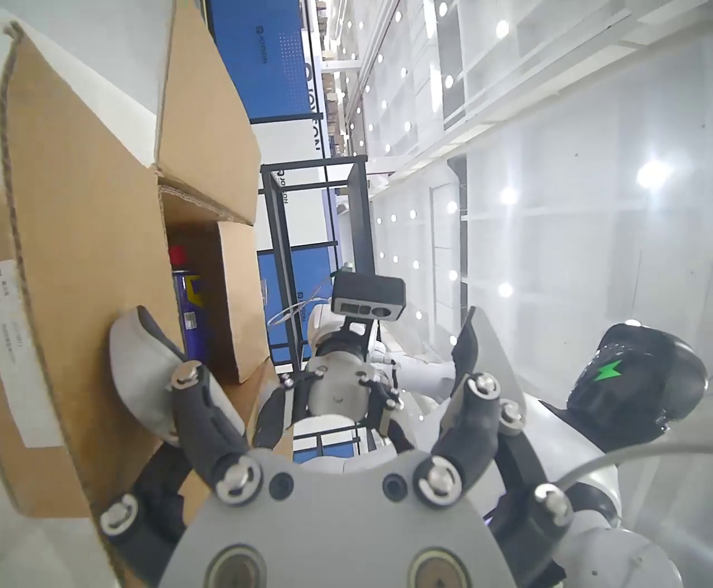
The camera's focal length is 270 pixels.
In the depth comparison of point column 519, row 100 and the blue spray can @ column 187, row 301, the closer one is the blue spray can @ column 187, row 301.
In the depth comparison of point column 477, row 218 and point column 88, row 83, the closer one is point column 88, row 83.
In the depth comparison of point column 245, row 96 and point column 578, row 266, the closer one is point column 245, row 96.
